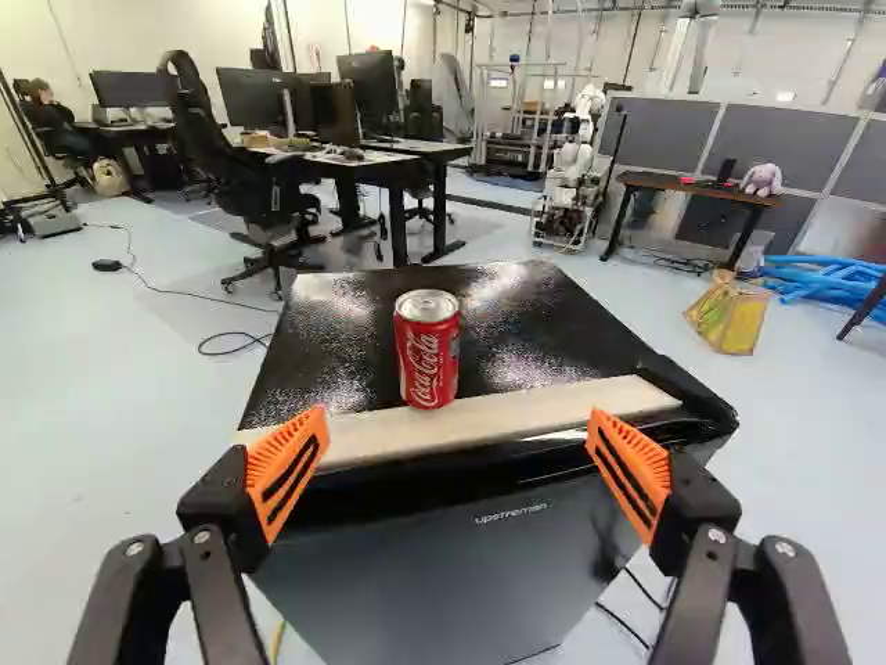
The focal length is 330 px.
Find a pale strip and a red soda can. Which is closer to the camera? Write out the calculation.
Pale strip: at (485, 424), depth ≈ 30.8 cm
Red soda can: at (428, 352), depth ≈ 27.8 cm
Compare the depths: 27.8 < 30.8
Closer: red soda can
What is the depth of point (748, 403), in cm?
151.0
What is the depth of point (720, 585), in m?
0.091
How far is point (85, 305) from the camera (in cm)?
189.3
